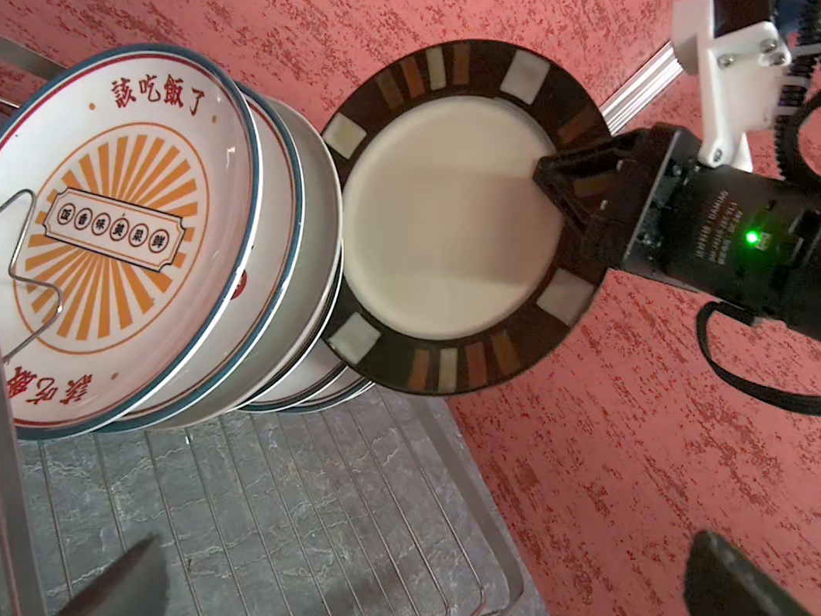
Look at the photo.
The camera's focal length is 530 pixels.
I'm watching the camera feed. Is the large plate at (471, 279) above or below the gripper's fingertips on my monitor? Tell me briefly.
In the frame, the large plate at (471, 279) is above the gripper's fingertips.
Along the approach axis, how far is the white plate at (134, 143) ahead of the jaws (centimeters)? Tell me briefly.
About 23.7 cm, forward only.
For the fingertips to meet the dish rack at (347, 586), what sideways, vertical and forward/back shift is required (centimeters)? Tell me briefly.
Should be 5.8 cm left, 30.1 cm down and 19.7 cm forward.
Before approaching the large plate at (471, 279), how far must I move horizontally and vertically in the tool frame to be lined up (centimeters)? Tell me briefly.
The gripper should go 3.2 cm right and 7.0 cm down.
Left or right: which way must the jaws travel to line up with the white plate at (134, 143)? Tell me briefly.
My answer: left.
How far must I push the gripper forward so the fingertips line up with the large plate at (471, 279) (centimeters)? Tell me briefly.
Looks like 23.5 cm.
